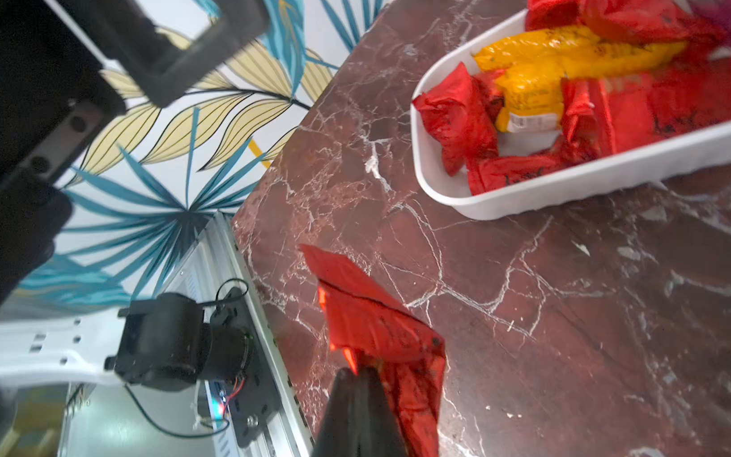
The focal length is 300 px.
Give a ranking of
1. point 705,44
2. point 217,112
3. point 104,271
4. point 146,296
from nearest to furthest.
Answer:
point 705,44 < point 217,112 < point 104,271 < point 146,296

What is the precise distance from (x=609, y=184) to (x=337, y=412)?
0.813ft

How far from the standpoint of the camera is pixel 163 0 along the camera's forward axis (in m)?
0.408

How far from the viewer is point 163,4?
1.348ft

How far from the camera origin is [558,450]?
21.8 centimetres

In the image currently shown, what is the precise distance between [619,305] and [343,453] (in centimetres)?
24.2

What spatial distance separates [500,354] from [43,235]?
0.929ft

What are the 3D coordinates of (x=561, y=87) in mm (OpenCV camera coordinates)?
(147, -100, 228)

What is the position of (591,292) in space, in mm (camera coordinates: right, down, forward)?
(167, 43, 234)

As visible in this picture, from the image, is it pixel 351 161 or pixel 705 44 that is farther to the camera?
pixel 351 161

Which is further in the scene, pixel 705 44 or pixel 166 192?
pixel 166 192

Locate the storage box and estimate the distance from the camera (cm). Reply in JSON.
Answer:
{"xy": [582, 178], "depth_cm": 21.1}

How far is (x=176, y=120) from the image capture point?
503mm

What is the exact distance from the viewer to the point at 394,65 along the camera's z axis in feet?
1.498

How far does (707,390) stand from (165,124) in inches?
26.55

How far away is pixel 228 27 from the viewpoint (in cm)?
8.8

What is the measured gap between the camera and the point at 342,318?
3.49 inches

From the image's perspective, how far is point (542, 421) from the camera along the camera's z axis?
0.744 ft
